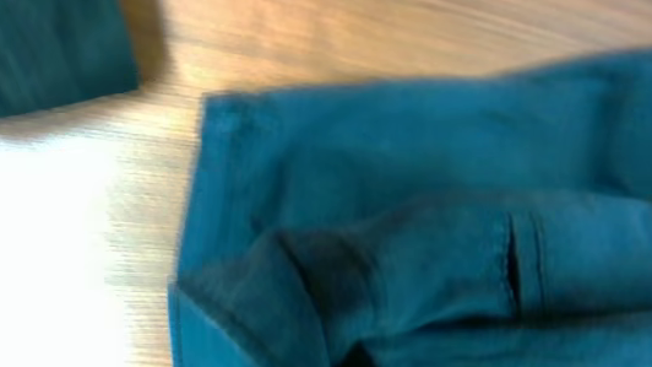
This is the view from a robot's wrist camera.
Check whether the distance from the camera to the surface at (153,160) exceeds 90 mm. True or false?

True.

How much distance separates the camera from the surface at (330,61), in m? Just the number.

0.232

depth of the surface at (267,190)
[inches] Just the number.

8.7

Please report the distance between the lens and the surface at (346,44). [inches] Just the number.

9.2

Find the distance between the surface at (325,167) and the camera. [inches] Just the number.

9.1

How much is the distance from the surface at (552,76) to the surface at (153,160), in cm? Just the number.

25.5

